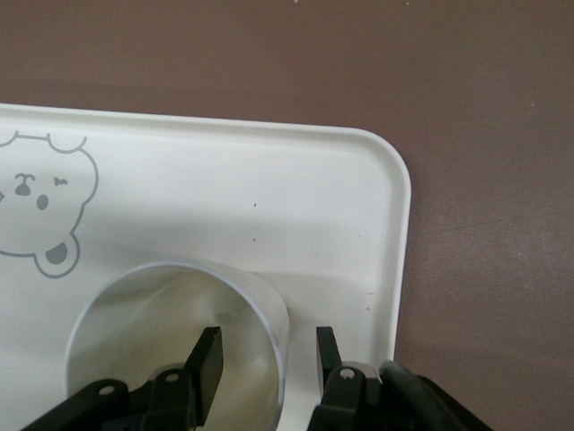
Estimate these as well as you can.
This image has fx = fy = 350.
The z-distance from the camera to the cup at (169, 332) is 0.175 m.
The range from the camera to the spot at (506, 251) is 0.180 m.
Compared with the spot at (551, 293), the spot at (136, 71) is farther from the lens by 0.045 m.
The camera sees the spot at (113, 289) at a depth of 0.140 m.
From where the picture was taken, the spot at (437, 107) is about 0.191 m away.
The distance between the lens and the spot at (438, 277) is 0.184 m.
